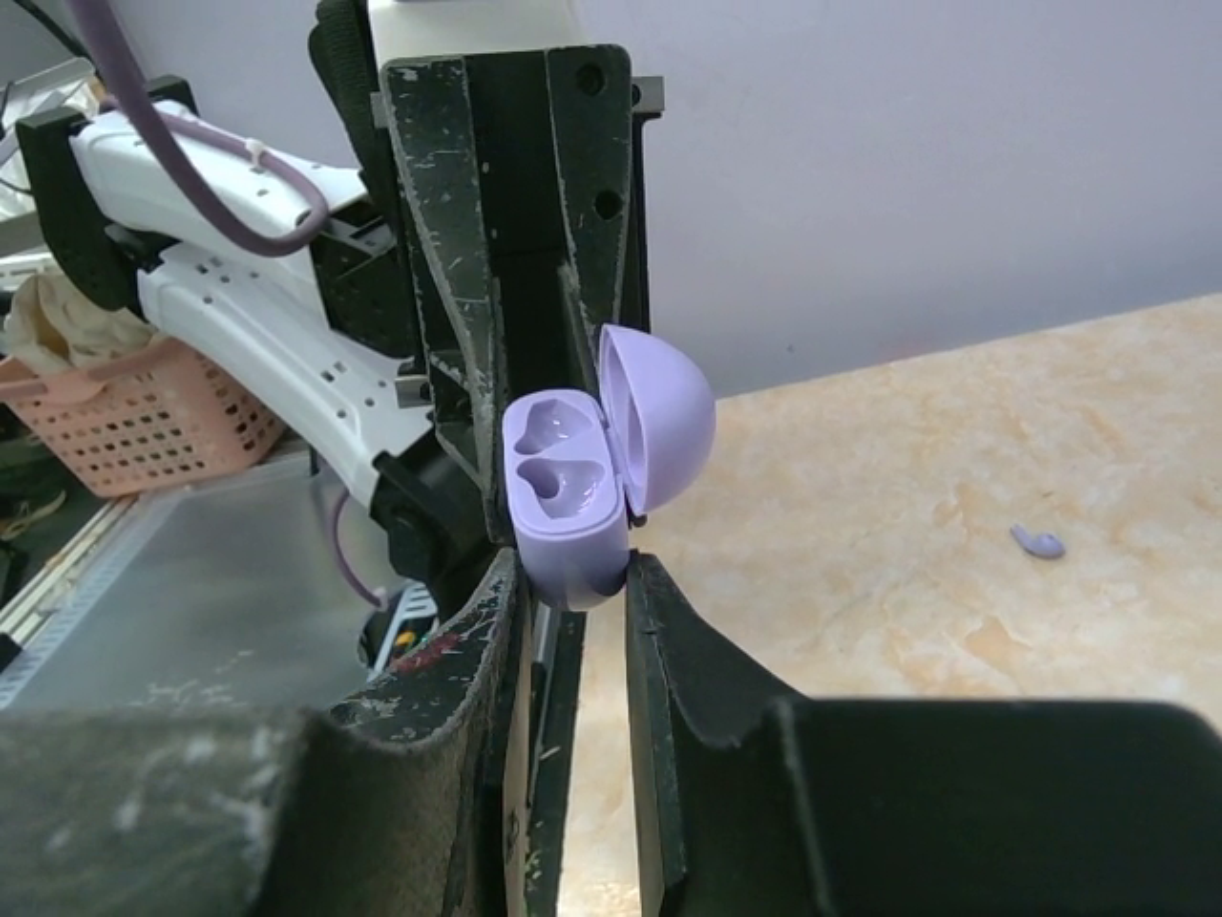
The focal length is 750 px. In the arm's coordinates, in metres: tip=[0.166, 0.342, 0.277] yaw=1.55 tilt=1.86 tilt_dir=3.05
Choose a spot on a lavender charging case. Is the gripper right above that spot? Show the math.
Lavender charging case: pixel (587, 459)
Where the gripper would land: (592, 566)
Gap right in the image ≈ 0.005 m
Gap up in the image ≈ 0.002 m
Image right, in the arm's axes = (cos(yaw), sin(yaw)) = (cos(1.55), sin(1.55)) = (0.021, 1.000)
Image up, in the arm's axes = (-sin(yaw), cos(yaw)) = (-1.000, 0.021)
Move = gap right × image right + gap up × image up = 0.005 × (0.021, 1.000) + 0.002 × (-1.000, 0.021) = (-0.002, 0.005) m
Target = tip + move = (0.166, 0.342) + (-0.002, 0.005) = (0.164, 0.347) m
Distance to move = √((-0.002)² + 0.005²) = 0.005 m
Lined up (within 0.02 m)? 0.005 < 0.02, so yes
